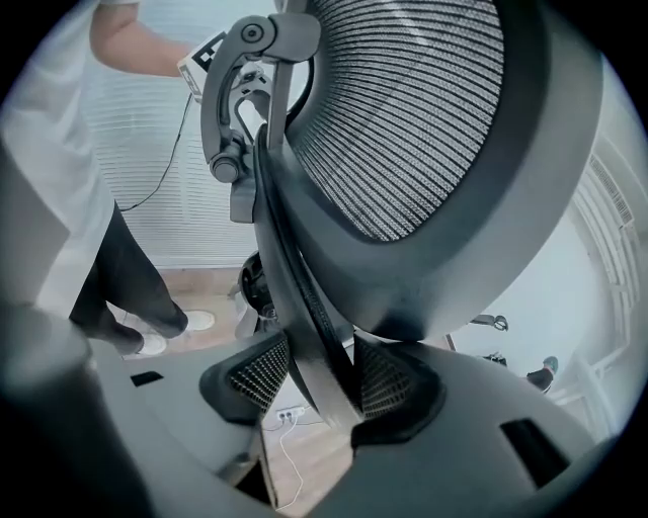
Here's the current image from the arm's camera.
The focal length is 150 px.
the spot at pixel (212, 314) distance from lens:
0.842 metres
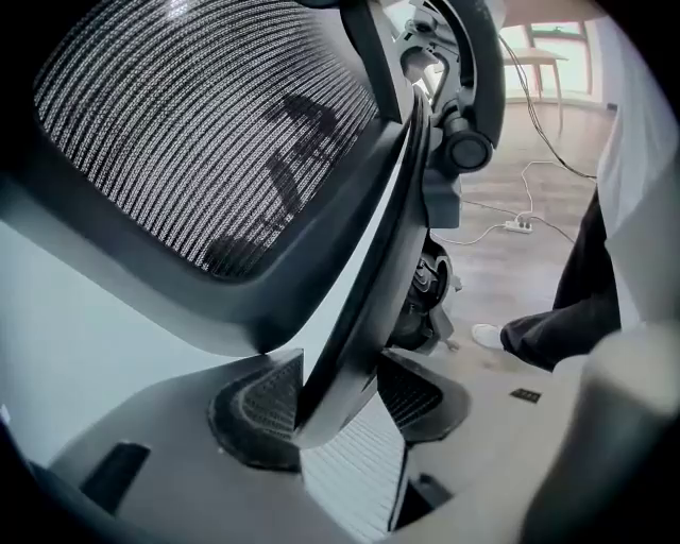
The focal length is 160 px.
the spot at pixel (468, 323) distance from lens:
0.807 metres
